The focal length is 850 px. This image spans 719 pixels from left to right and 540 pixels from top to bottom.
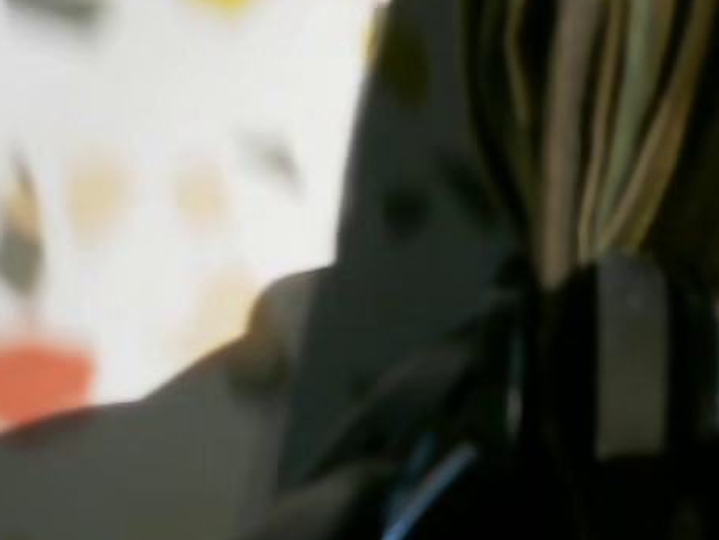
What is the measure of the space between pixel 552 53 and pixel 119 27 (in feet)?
0.18

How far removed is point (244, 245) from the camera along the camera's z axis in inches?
4.82

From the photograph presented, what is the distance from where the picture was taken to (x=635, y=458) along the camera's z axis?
0.09m

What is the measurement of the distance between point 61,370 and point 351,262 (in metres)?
0.04

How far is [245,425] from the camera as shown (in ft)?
0.38

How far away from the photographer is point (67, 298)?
115 mm

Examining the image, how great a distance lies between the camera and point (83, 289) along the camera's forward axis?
0.380 ft

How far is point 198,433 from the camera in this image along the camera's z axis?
11.4cm

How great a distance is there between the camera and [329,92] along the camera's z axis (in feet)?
0.43

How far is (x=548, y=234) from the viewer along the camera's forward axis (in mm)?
112

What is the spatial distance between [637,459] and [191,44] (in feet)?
0.27

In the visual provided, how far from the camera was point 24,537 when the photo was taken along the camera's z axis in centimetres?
10.7

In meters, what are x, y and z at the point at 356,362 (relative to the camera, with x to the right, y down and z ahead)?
(0.000, 0.013, 0.122)

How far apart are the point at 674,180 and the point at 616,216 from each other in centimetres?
1.1

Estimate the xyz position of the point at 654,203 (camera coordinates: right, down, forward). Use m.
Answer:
(0.041, -0.010, 0.116)

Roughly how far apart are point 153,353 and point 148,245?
0.01m

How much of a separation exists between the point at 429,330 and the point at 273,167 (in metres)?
0.03

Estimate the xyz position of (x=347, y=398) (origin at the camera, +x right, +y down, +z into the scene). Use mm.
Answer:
(-1, 18, 120)
